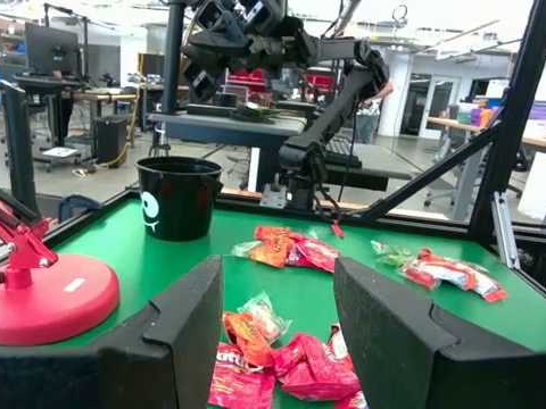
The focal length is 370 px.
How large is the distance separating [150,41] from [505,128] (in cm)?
499.1

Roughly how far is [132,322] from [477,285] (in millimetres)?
582

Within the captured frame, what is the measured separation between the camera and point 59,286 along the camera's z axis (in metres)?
0.376

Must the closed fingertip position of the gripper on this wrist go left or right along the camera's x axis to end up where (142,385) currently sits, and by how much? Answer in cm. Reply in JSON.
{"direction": "left", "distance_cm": 1.8}

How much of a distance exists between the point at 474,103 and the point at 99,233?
10.822 ft

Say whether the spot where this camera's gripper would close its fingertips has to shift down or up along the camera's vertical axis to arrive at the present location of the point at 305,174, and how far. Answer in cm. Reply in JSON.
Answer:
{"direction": "up", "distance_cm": 8.0}

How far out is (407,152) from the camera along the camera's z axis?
4.286 m

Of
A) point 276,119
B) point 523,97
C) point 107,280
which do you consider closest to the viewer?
point 107,280

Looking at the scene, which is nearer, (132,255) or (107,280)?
(107,280)

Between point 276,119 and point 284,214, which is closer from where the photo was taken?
point 284,214

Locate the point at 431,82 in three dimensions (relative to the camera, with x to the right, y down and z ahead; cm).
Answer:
(199.8, -154.8, 481.4)

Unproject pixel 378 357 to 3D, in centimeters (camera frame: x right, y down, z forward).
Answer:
(2.2, 3.3, 8.0)

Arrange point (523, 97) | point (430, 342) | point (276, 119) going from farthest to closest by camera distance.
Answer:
point (276, 119) → point (523, 97) → point (430, 342)

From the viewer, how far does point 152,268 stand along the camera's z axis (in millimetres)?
497

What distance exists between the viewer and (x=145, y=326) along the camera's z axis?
0.063 m

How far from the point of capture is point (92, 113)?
14.764 ft

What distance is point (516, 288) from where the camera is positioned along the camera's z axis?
0.571 metres

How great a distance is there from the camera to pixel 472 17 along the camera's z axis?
4537mm

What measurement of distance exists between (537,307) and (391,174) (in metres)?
0.578

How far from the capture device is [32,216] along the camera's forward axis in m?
0.358

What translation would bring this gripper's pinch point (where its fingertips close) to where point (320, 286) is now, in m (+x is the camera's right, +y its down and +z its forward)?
(0.060, 0.091, 0.392)

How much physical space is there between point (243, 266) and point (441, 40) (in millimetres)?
5051

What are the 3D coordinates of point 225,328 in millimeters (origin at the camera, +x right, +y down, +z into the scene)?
(-50, 130, 380)

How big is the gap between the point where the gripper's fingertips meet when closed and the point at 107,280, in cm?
35.7

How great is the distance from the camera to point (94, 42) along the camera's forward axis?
4690 mm

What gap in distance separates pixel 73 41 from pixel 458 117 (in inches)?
158.15
